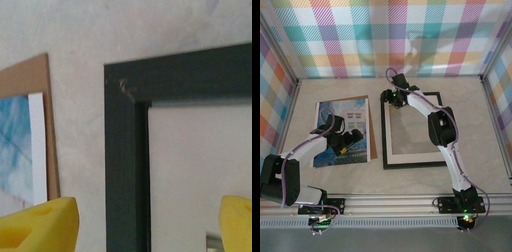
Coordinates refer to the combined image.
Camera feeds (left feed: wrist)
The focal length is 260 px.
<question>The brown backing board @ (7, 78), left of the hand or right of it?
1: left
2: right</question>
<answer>1: left</answer>
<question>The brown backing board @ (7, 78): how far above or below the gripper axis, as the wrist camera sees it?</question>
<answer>4 mm up</answer>
